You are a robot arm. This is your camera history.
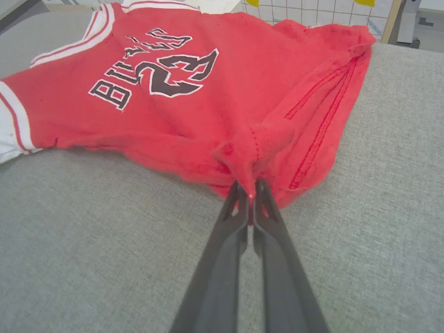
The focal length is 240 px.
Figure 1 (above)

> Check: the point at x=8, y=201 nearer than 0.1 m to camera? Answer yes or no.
No.
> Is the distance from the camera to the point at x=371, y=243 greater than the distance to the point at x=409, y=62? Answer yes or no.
No.
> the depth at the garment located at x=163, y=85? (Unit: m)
0.246 m.
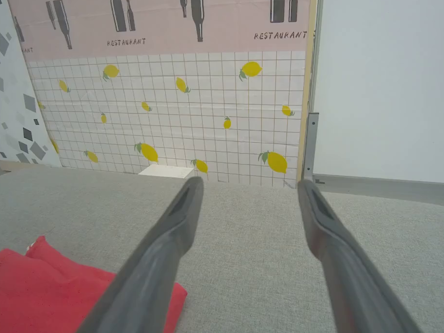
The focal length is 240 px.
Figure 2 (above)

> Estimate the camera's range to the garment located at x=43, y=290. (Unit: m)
0.247 m.
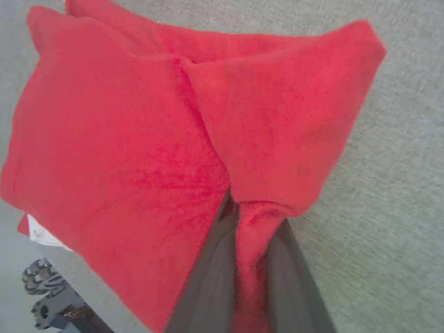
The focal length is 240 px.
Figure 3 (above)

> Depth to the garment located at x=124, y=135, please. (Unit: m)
0.143 m.
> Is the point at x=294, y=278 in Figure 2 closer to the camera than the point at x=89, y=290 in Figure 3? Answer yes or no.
No.
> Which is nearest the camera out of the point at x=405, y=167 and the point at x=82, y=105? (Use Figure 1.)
The point at x=405, y=167.
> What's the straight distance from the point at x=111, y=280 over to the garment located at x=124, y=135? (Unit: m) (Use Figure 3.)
0.088 m.
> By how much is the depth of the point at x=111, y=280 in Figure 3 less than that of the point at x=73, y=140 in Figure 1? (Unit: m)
0.090 m.
